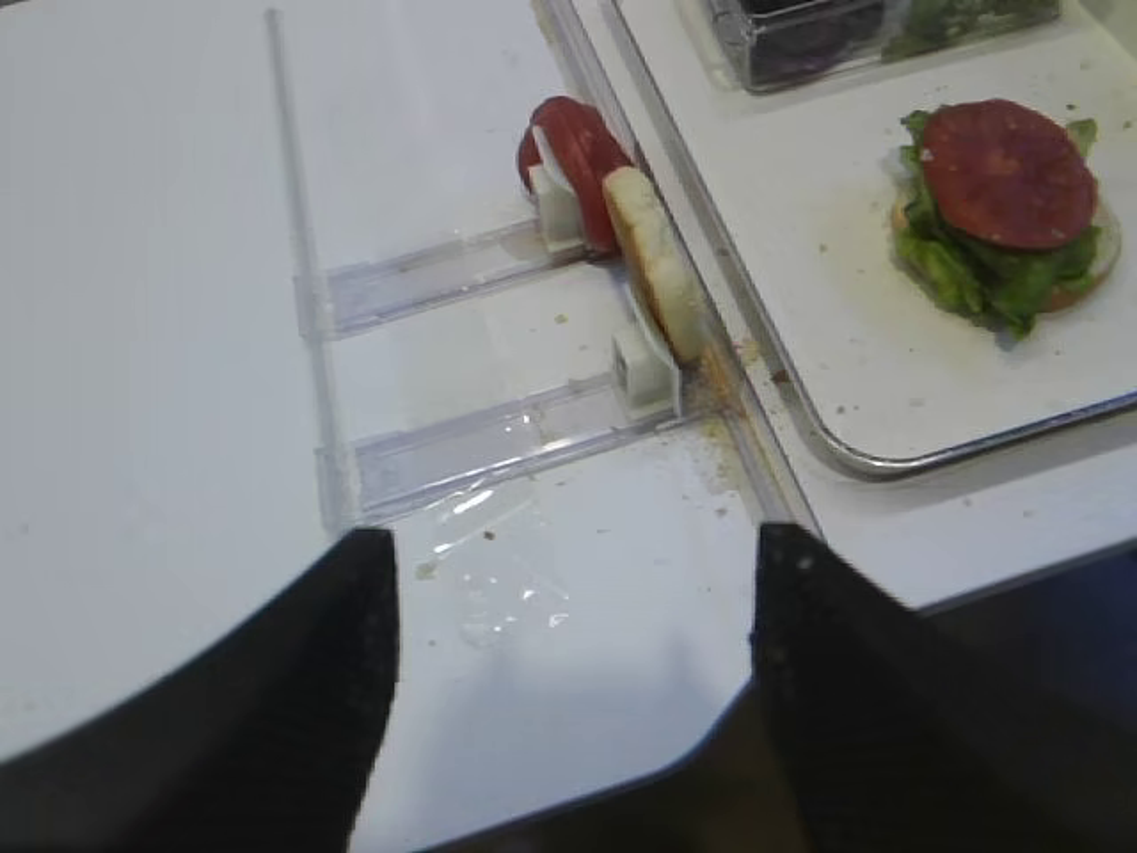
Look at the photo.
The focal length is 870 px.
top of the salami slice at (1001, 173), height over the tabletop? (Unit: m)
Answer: 0.046 m
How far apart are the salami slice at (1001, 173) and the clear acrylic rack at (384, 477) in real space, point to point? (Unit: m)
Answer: 0.288 m
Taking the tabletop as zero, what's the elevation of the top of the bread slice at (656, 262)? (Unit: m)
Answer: 0.087 m
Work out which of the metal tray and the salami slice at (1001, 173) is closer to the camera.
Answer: The salami slice
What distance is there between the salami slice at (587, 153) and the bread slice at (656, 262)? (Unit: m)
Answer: 0.090 m
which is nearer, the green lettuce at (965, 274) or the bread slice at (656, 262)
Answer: The bread slice
